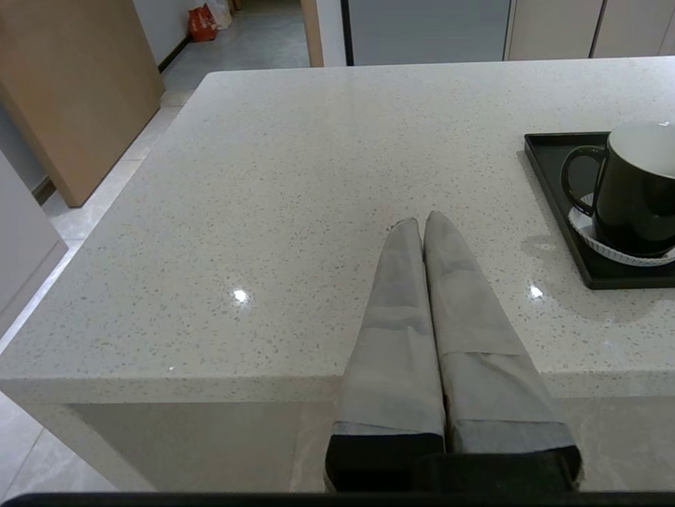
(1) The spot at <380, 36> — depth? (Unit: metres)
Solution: Roughly 1.770m.
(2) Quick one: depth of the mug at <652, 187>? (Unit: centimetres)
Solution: Roughly 31.9cm.
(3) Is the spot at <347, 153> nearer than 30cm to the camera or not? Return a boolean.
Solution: False
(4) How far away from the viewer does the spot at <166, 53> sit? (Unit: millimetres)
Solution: Roughly 3393mm.
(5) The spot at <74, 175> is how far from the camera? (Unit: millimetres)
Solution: Roughly 2131mm.
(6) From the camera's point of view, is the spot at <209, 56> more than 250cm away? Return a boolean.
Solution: True
